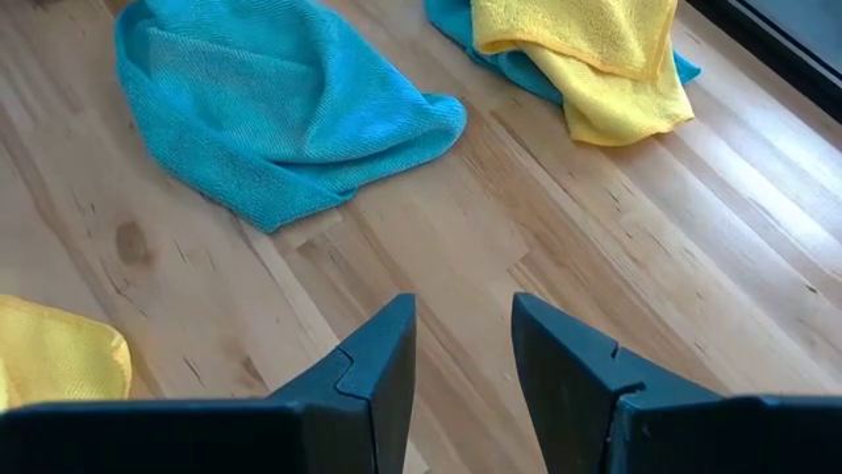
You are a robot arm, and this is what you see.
Q1. How far ahead, along the approach direction, is the yellow towel at (66, 362) from the gripper fingers? Tell me briefly.
A1. 3.3 inches along the approach axis.

Q2. Left/right offset of the teal-blue microfiber towel at (282, 117) with respect to the end effector? Tell me briefly.
A2. From here, 4.2 inches to the left.

Q3. If I want the jaws centered on the yellow towel at (66, 362) vertically in the wrist view, how far up or down do I go? Tell me briefly.
A3. 3.2 inches down in the wrist view.

Q4. Sideways adjustment for the yellow towel at (66, 362)? Tell me briefly.
A4. About 7.8 inches to the left.

